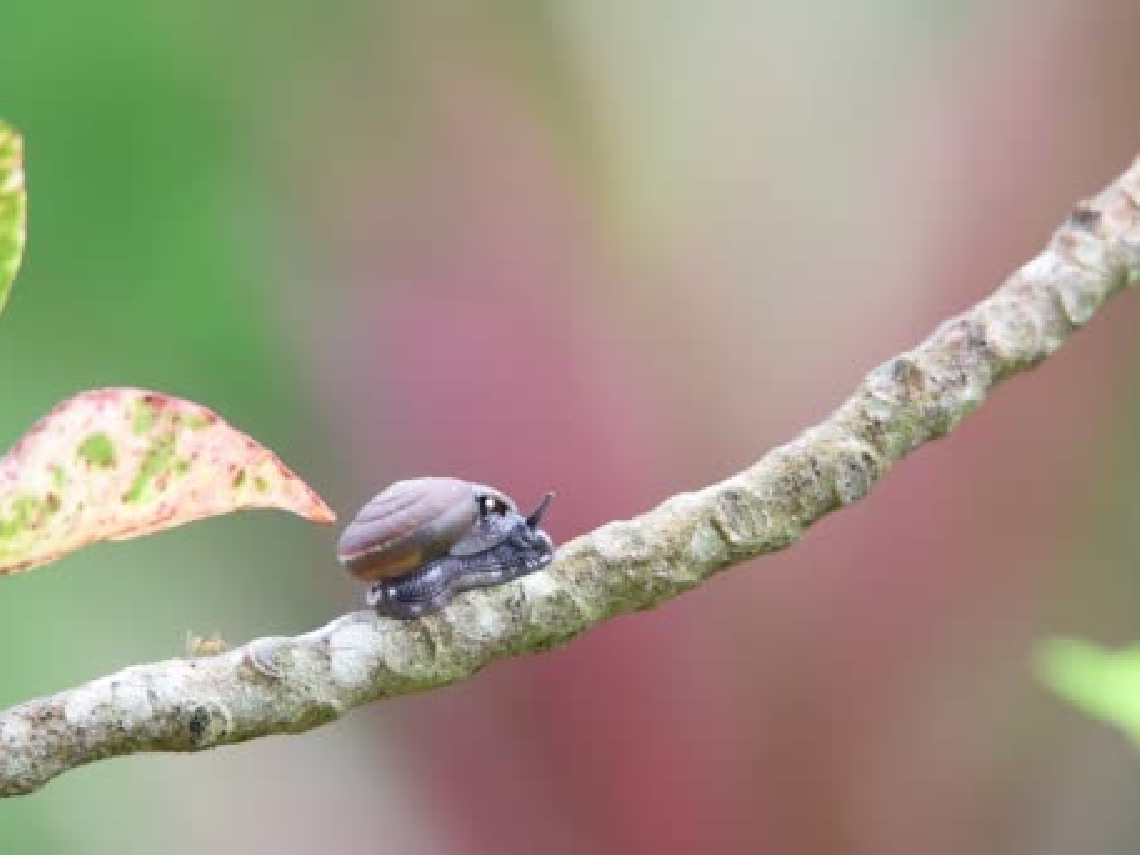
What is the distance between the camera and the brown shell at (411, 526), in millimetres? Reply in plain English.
From the lens, the brown shell at (411, 526) is about 334 mm away.

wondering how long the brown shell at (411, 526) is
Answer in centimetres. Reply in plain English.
The maximum extent of the brown shell at (411, 526) is roughly 2.1 cm.

